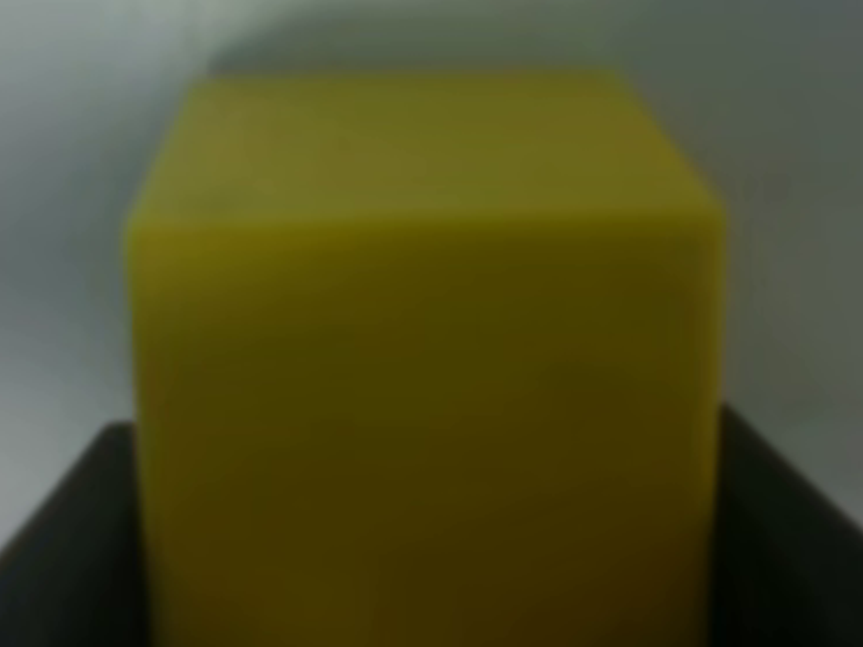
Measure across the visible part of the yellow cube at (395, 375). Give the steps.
Real size ≈ 4.2 cm
Endpoints: (135, 375), (718, 375)
Size in pixels = 718 - 135 = 583 px
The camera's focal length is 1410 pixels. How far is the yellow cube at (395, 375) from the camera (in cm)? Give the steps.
Depth = focal length * real size / size in pixels = 1410 * 4.2 / 583 = 10.2 cm
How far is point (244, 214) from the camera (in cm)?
10.1
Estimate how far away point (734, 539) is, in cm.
9.9
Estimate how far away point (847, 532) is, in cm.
9.3
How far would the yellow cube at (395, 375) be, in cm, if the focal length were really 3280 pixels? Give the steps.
Depth = focal length * real size / size in pixels = 3280 * 4.2 / 583 = 23.6 cm
